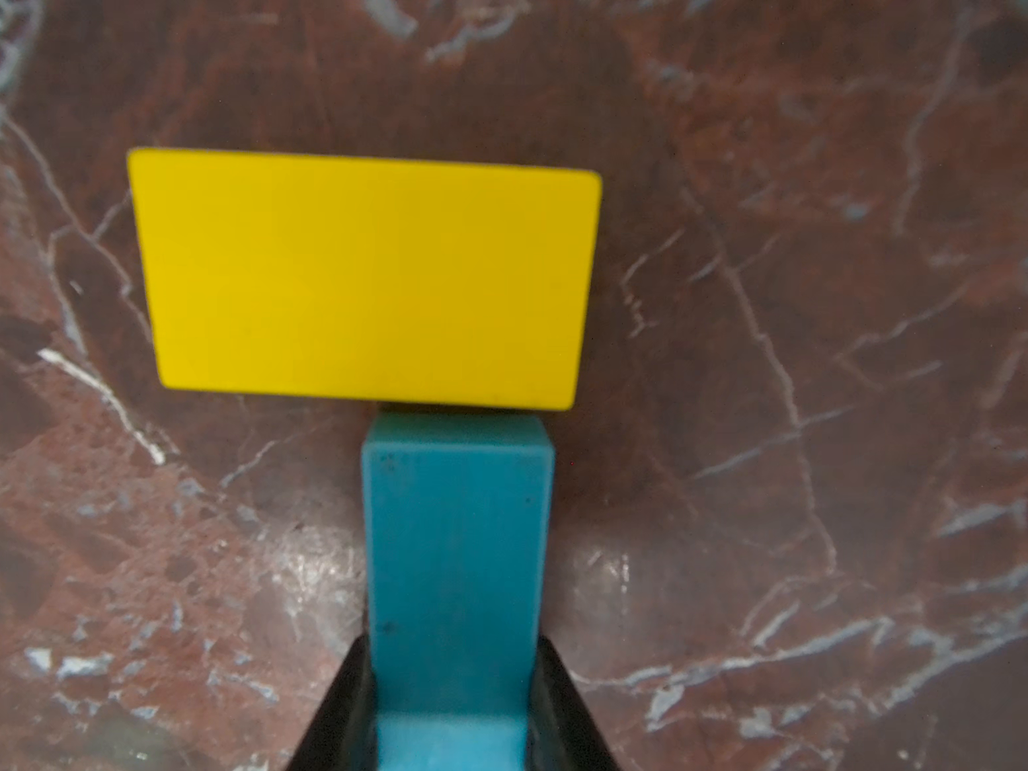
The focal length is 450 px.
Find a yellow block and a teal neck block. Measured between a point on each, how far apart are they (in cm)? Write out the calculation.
Yellow block: at (340, 276), depth ≈ 6.0 cm
Teal neck block: at (455, 472), depth ≈ 6.9 cm
Gap in the image plane ≈ 3.0 cm
Depth gap = 6.9 − 6.0 = 0.9 cm
Total distance = √(gap in the image plane² + depth gap²) = √(3.0² + 0.9²) = 3.1 cm
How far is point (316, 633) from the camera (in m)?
0.097
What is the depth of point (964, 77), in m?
0.065
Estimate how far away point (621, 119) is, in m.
0.067
